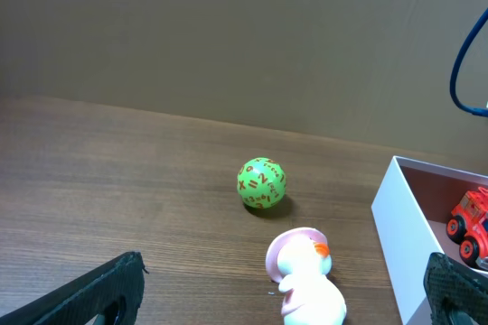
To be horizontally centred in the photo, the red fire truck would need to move left.
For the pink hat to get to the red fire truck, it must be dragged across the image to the right.
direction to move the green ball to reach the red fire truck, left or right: right
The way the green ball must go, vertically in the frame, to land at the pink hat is down.
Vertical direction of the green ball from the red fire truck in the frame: up
